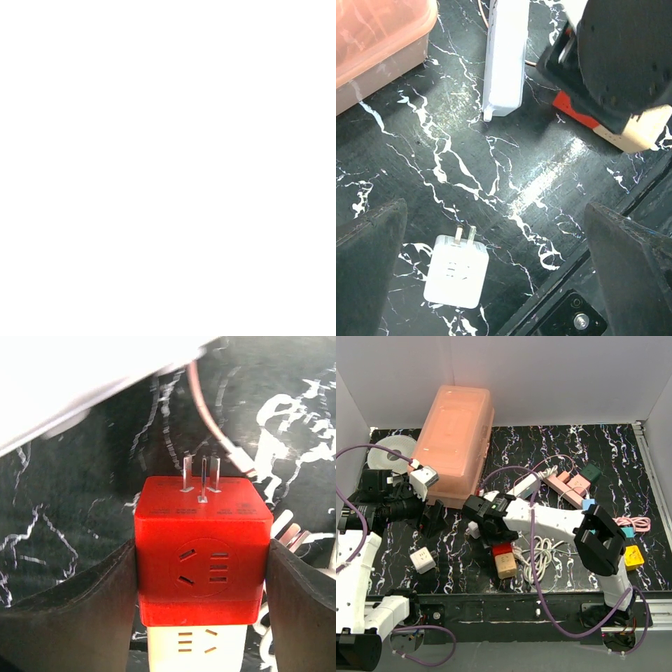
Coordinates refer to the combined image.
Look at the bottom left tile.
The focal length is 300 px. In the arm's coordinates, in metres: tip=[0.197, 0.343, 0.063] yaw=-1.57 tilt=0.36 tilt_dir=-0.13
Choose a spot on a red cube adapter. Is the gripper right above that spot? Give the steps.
Red cube adapter: pixel (200, 539)
Spot straight below the gripper: (203, 545)
Gap right in the image ≈ -0.002 m
Gap up in the image ≈ 0.014 m
Image right, in the arm's axes = (cos(yaw), sin(yaw)) = (cos(-1.57), sin(-1.57)) = (0.001, -1.000)
Image up, in the arm's axes = (-sin(yaw), cos(yaw)) = (1.000, 0.001)
Move = gap right * image right + gap up * image up = -0.002 * (0.001, -1.000) + 0.014 * (1.000, 0.001) = (0.014, 0.002) m
New position = tip + move = (0.197, 0.343) + (0.014, 0.002) = (0.211, 0.345) m
Distance to move = sqrt(0.014^2 + 0.002^2) = 0.014 m
Lined up (within 0.02 m)? 0.014 < 0.02, so yes
